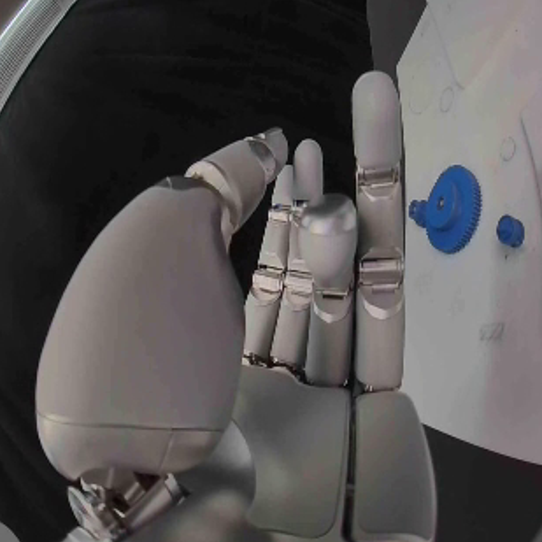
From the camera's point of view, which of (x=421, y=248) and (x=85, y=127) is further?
(x=85, y=127)

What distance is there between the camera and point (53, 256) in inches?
17.69

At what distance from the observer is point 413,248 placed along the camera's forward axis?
25.7 cm

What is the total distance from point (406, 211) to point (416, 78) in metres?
0.161

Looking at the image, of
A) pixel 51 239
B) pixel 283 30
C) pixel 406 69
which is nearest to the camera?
pixel 406 69

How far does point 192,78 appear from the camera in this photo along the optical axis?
541 millimetres

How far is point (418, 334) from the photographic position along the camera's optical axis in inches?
8.74

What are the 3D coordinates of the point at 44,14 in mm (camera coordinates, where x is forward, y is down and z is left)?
(520, -1002, 1082)

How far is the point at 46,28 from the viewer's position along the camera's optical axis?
0.556 meters

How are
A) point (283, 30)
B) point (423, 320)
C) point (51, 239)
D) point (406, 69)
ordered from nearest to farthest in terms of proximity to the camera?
1. point (423, 320)
2. point (406, 69)
3. point (51, 239)
4. point (283, 30)

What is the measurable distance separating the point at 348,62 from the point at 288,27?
0.206m

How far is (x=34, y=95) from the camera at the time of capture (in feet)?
1.689

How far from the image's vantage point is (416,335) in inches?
8.83

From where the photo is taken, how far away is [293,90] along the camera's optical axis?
55.8cm

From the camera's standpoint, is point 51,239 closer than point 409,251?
No

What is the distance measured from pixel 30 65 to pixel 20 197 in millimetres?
656

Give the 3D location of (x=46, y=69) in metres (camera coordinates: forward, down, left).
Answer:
(0.534, -0.650, 0.904)

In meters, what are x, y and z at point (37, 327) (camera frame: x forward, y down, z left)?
(0.423, 0.146, 0.588)

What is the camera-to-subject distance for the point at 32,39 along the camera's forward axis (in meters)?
0.515

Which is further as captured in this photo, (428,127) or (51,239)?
(51,239)

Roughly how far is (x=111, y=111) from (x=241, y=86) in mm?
383

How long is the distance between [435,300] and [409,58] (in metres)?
0.298

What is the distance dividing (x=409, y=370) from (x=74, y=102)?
966 mm
